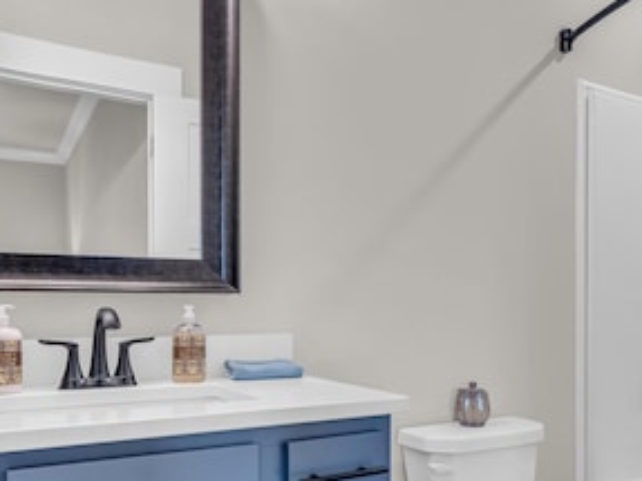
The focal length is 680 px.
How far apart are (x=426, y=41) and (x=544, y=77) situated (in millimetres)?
493

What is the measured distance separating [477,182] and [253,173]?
0.77 meters

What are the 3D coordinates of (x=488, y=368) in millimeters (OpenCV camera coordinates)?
(548, 417, 2128)

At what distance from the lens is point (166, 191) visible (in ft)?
5.64

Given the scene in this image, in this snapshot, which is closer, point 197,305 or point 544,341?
point 197,305

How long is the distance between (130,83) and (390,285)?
0.87 meters

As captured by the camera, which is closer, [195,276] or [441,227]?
[195,276]

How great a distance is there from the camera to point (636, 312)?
241 centimetres

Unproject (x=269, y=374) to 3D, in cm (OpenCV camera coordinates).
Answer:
(-12, 33, 164)

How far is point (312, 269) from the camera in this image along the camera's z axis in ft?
6.12

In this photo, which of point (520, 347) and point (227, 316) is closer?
point (227, 316)

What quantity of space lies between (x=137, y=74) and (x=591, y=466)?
1902mm

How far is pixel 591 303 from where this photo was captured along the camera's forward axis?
2.32 meters

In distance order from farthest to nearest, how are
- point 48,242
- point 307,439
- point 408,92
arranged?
point 408,92 → point 48,242 → point 307,439

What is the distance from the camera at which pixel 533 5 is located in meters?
2.33

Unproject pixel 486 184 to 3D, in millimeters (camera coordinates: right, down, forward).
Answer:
(541, -174, 2186)

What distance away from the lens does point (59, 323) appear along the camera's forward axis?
157 centimetres

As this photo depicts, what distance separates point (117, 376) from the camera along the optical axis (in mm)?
1534

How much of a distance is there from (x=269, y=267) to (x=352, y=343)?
33 cm

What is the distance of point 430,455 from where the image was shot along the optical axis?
1820mm

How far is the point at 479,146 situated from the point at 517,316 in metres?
0.57

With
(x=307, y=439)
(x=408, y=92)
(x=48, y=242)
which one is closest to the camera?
(x=307, y=439)

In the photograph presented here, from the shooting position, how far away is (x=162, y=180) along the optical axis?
1.72m
